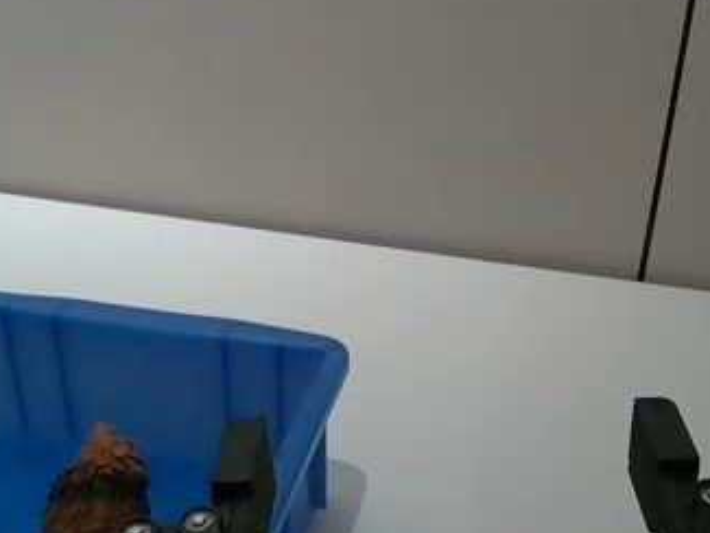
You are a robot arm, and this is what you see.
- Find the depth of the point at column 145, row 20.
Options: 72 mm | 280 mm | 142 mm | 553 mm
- 553 mm
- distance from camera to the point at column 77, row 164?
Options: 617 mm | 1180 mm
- 617 mm
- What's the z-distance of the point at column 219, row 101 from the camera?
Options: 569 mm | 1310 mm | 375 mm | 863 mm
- 569 mm
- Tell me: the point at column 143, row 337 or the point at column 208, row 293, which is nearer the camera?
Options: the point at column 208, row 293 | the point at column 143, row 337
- the point at column 143, row 337
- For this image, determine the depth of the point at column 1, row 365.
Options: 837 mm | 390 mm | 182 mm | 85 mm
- 390 mm
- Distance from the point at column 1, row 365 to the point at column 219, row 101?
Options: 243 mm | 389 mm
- 243 mm
